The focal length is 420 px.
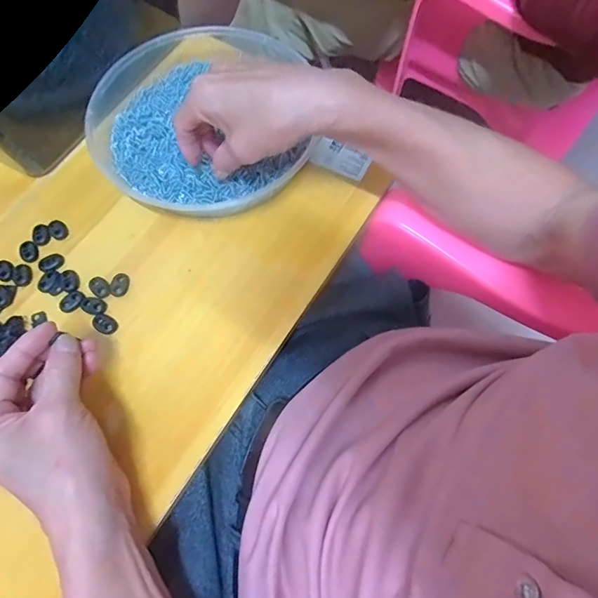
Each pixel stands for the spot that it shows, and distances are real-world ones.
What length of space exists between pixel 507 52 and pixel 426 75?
0.487 feet

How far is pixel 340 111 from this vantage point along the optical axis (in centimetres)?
29.6

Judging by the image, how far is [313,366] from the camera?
0.370 metres

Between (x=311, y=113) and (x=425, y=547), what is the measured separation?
27.9 cm

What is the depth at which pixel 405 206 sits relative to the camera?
1.309 feet

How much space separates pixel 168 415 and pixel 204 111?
0.791 ft

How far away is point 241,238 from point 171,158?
0.102 m

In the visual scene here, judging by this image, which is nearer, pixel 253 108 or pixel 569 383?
pixel 569 383

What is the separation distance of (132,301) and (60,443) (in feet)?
0.491

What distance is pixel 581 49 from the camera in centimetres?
46.4

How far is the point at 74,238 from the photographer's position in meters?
0.403

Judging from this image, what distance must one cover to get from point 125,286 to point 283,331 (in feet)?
0.490

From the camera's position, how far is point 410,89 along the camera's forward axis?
78.3 cm

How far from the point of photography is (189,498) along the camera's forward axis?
33.1 centimetres

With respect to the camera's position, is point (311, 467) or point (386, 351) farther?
point (386, 351)

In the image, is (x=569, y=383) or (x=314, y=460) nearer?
(x=569, y=383)

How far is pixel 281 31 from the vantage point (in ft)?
2.531

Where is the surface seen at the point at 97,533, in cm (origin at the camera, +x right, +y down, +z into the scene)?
(-12.1, 14.0, 25.3)

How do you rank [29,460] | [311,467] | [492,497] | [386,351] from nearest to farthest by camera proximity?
[492,497]
[29,460]
[311,467]
[386,351]

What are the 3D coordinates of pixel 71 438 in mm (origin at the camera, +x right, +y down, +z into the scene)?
(-141, 86, 262)

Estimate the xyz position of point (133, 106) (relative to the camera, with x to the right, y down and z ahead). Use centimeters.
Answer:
(-17.6, -20.5, 45.0)

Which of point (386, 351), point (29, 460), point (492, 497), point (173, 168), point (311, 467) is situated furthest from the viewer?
point (173, 168)

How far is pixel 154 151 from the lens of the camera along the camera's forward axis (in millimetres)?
413
